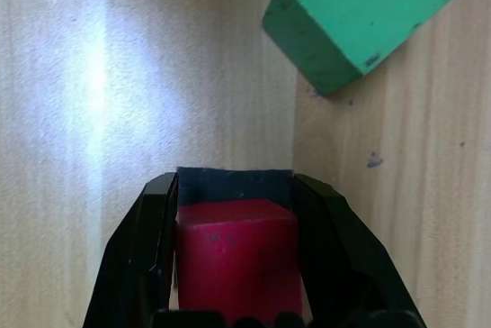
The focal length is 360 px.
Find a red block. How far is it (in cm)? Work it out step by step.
Position in the image: (236, 247)
Opposite edges: (178, 265), (296, 259)
Size in pixels = √((296 - 178)² + (265 - 259)²) = 118 px
True size ≈ 3.7 cm
Distance = focal length × true size / size in pixels = 360 × 3.7 / 118 = 11.3 cm
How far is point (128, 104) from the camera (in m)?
0.147
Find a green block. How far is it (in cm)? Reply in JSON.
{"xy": [344, 8], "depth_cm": 10.8}
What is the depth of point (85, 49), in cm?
14.6
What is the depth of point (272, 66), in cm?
14.5
